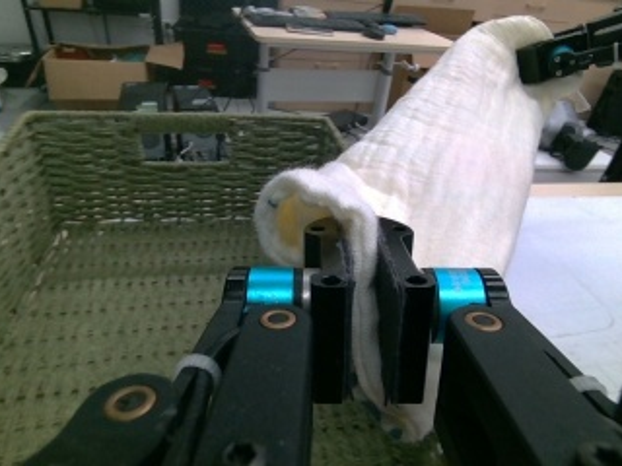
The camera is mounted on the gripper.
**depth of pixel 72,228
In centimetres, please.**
40.6 centimetres

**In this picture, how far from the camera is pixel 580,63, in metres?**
0.256 metres

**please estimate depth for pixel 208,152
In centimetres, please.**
171.6 centimetres

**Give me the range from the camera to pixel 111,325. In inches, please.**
12.5 inches

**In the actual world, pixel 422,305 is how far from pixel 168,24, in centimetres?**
315.3 centimetres

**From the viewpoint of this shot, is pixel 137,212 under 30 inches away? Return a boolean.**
true

